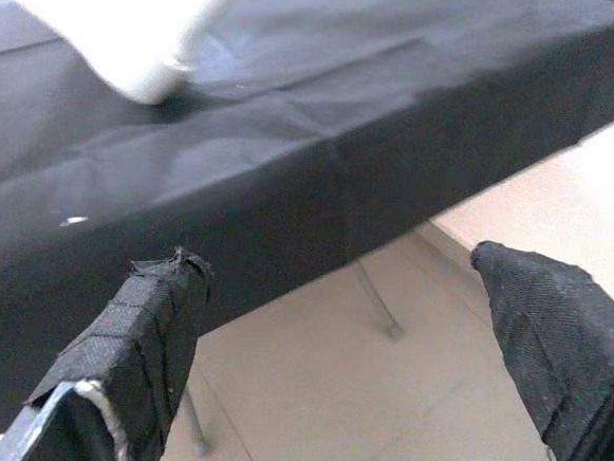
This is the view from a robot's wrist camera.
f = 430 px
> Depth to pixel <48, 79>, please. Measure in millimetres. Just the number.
298
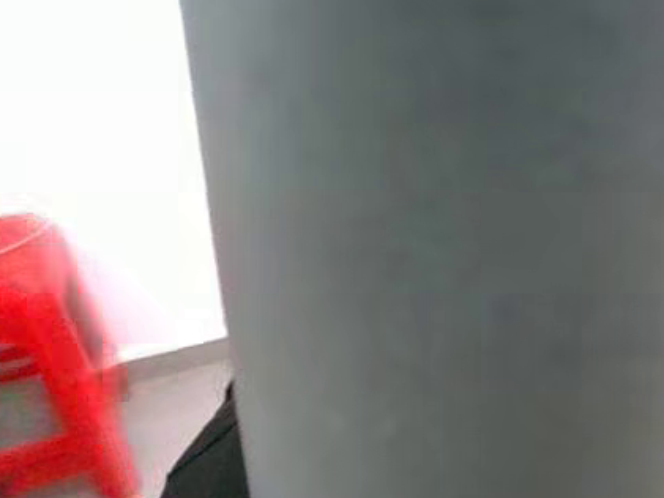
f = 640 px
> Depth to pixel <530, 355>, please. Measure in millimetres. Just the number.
45
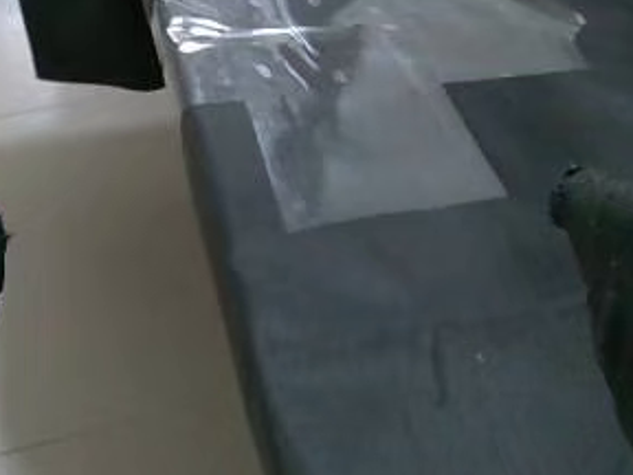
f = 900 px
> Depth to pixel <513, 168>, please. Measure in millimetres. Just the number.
235
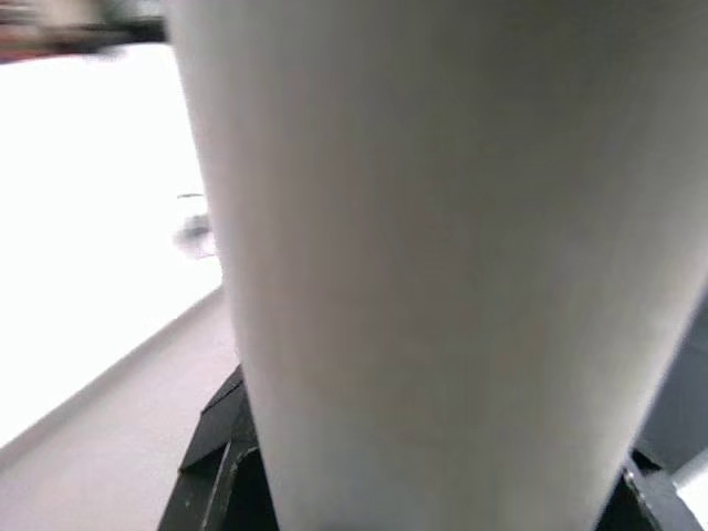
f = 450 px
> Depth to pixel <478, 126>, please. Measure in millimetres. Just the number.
37
